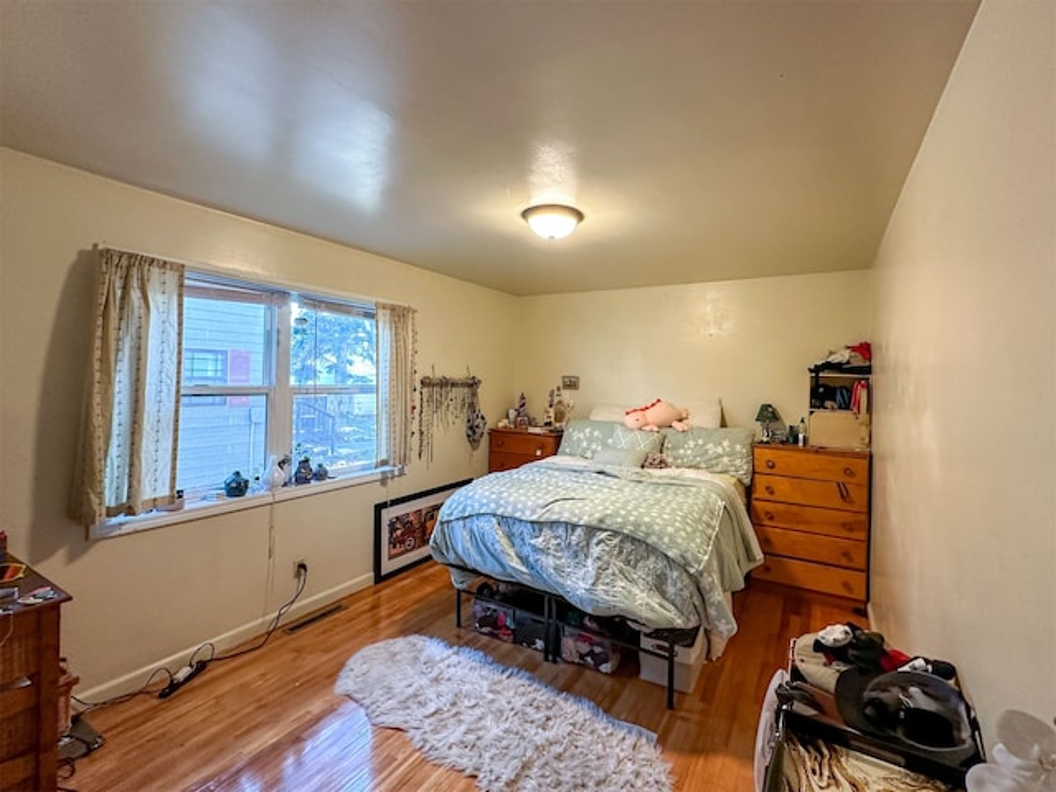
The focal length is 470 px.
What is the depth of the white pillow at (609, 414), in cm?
422.5
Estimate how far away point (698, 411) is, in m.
3.811
